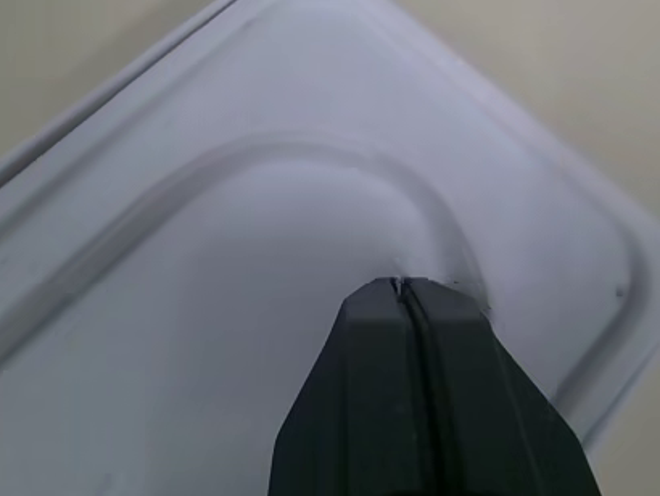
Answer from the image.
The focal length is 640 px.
From where this photo was taken, how far away is pixel (446, 376)?
6.7 centimetres.
Estimate the distance from the camera to pixel (37, 440).
8.5 centimetres.
Ranking pixel (124, 242) and pixel (520, 424) by distance from the camera, which comes out farther?
Pixel (124, 242).
Distance of pixel (81, 53) from the lens?
11.6 centimetres.
Would you say pixel (53, 306) sits under 20 centimetres away from the camera? Reply YES or NO.
YES.
